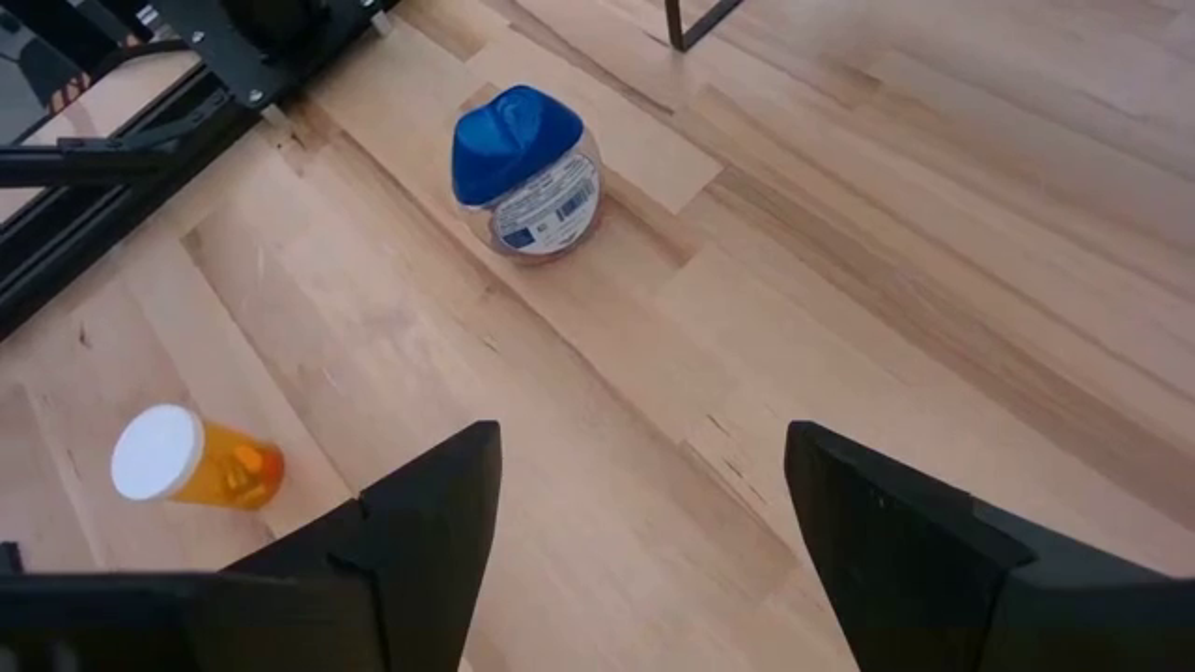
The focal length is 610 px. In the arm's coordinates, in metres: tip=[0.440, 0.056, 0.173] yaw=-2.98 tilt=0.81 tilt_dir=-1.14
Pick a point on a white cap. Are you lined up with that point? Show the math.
White cap: at (159, 445)
Where the gripper would land, going straight down: (726, 543)
Error right in the image ≈ -0.250 m
Error up in the image ≈ 0.041 m
Image right, in the arm's axes = (cos(yaw), sin(yaw)) = (cos(-2.98), sin(-2.98)) = (-0.987, -0.161)
Image up, in the arm's axes = (-sin(yaw), cos(yaw)) = (0.161, -0.987)
Move = error right × image right + error up × image up = -0.250 × (-0.987, -0.161) + 0.041 × (0.161, -0.987) = (0.253, 0.000) m
Goal = tip + move = (0.440, 0.056) + (0.253, 0.000) = (0.693, 0.056) m
Distance to move = √(0.253² + 0.000²) = 0.253 m
Lined up (within 0.02 m)? 0.253 ≥ 0.02, so no
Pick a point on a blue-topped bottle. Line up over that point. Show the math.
Blue-topped bottle: at (525, 148)
Where the gripper would land, going straight down: (726, 543)
Error right in the image ≈ -0.069 m
Error up in the image ≈ 0.161 m
Image right, in the arm's axes = (cos(yaw), sin(yaw)) = (cos(-2.98), sin(-2.98)) = (-0.987, -0.161)
Image up, in the arm's axes = (-sin(yaw), cos(yaw)) = (0.161, -0.987)
Move = error right × image right + error up × image up = -0.069 × (-0.987, -0.161) + 0.161 × (0.161, -0.987) = (0.094, -0.148) m
Goal = tip + move = (0.440, 0.056) + (0.094, -0.148) = (0.534, -0.092) m
Distance to move = √(0.094² + (-0.148)²) = 0.175 m
Lined up before moving (within 0.02 m)? 0.175 ≥ 0.02, so no
